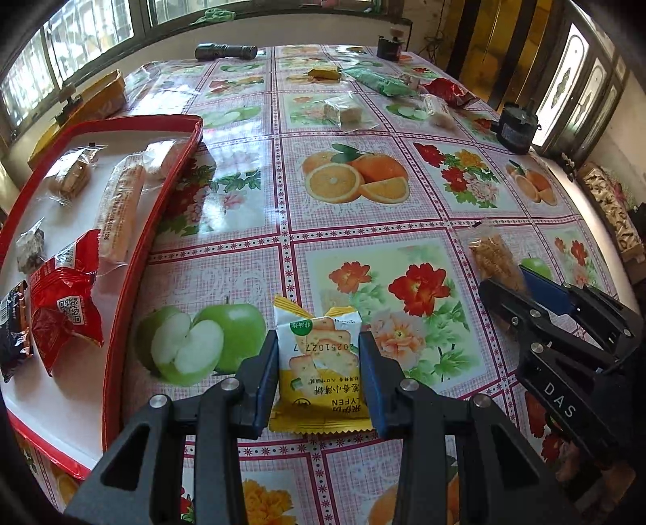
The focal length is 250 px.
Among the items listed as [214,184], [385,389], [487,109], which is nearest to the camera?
[385,389]

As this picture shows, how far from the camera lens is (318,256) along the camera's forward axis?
14.8cm

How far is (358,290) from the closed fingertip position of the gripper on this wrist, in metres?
0.035

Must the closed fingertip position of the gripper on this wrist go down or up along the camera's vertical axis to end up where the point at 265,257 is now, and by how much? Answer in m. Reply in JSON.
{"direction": "up", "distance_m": 0.044}

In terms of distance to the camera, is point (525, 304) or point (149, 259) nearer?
point (525, 304)

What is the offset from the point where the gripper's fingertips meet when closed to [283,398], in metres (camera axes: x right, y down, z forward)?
(-0.016, 0.020, -0.033)

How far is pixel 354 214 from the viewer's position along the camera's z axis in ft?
0.542

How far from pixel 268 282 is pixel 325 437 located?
8.9 centimetres

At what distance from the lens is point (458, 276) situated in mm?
146

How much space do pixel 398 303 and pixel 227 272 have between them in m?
0.101

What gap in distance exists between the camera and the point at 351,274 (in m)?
0.144

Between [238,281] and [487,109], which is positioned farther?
[487,109]

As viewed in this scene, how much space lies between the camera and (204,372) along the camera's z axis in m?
0.114

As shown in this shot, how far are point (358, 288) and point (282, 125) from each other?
183mm

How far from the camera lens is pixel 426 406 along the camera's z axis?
0.063m

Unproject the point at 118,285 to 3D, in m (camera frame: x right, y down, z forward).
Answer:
(-0.125, 0.008, 0.118)

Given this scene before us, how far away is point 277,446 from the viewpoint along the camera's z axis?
0.099 metres

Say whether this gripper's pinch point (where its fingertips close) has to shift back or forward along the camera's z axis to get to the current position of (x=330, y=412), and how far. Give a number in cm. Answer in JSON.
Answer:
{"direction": "back", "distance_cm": 3.4}

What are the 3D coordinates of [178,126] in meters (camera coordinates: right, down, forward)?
(-0.133, -0.139, 0.177)

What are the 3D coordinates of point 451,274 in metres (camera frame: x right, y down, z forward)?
(0.086, 0.000, 0.147)

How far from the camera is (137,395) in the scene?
10.2 centimetres

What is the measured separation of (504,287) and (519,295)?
12 millimetres

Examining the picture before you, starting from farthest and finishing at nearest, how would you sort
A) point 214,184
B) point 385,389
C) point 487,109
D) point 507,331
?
point 487,109 → point 214,184 → point 507,331 → point 385,389

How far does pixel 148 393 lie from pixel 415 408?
13.4cm

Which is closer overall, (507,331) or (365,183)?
(507,331)

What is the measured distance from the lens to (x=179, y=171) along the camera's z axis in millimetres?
151

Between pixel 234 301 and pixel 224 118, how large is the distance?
0.215 metres
